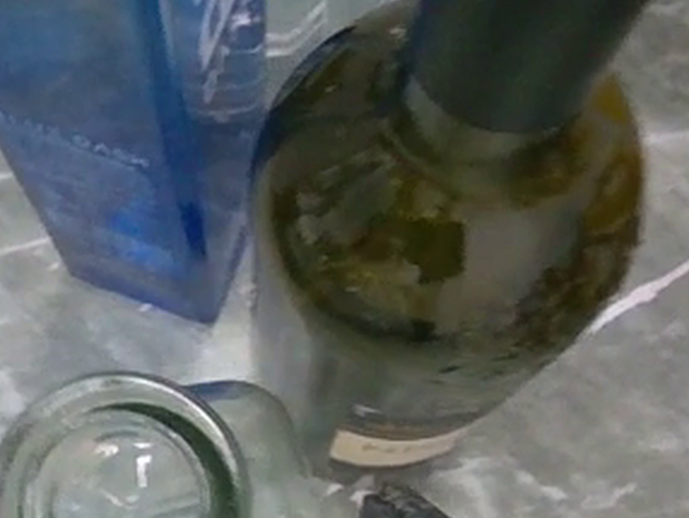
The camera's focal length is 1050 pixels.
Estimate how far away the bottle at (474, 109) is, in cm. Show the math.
True span ~ 6.1 cm
Opposite edges: (313, 55), (642, 167)
Span in the image = sqrt((642 - 313)**2 + (167 - 55)**2) = 348 px
Distance = focal length * true span / span in the image = 1050 * 6.1 / 348 = 18.4 cm
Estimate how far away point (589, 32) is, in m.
0.122
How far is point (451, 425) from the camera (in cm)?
24.3
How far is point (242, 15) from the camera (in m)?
0.235
